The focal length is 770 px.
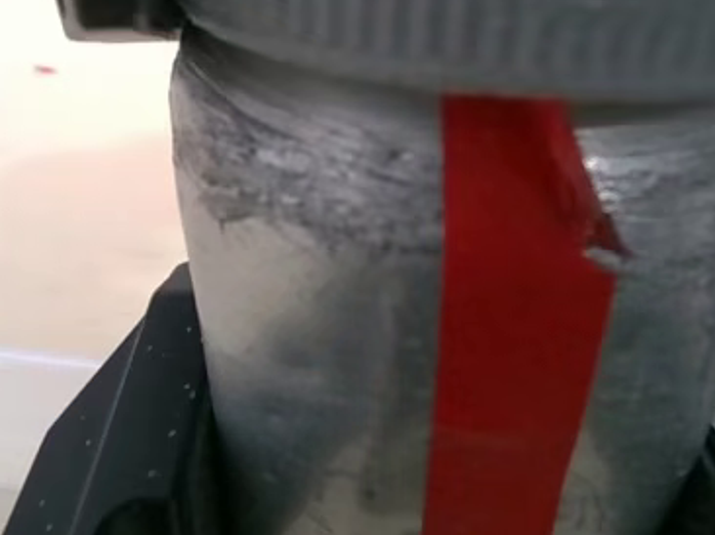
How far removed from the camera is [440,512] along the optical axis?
59 mm

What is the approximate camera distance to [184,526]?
61 millimetres

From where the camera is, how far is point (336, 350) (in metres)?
0.055

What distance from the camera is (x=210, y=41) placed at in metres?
0.055

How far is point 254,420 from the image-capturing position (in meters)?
0.061

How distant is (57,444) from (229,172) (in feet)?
0.087

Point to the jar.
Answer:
(479, 395)

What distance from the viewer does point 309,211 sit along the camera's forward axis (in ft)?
0.175

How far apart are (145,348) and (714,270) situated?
47mm

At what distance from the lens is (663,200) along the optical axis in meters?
0.053

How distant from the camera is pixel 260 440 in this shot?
0.202 ft

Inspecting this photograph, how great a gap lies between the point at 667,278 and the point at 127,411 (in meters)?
0.043

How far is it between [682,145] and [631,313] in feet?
0.041

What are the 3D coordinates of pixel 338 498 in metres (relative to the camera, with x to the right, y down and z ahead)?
(-0.001, 0.018, 0.060)

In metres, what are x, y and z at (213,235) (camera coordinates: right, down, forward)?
(-0.011, -0.002, 0.057)
